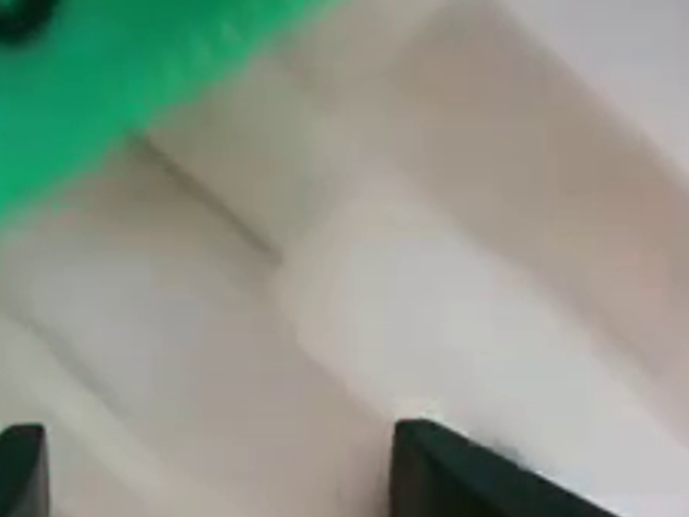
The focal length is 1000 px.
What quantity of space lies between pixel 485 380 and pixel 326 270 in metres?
0.05

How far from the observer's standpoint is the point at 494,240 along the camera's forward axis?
25.1cm

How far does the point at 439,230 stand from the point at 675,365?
66 millimetres

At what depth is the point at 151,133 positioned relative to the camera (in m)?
0.24

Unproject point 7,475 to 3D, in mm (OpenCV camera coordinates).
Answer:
(-30, 19, 84)

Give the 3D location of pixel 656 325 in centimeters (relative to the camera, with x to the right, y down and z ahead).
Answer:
(7.3, 1.7, 25.8)

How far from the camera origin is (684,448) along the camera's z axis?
0.863 feet

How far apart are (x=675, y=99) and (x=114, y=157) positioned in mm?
131

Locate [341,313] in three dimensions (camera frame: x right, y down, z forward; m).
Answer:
(-0.002, 0.014, 0.250)

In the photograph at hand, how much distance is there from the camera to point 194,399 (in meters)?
0.25

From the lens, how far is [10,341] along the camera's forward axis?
244 mm

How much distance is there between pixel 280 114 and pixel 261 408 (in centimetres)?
7.3

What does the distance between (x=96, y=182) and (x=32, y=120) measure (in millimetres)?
21

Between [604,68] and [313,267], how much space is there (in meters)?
0.08

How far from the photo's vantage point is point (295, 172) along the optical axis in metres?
0.24

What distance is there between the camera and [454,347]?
0.834 feet

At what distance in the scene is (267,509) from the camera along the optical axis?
0.842ft

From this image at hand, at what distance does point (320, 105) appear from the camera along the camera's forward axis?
242 mm
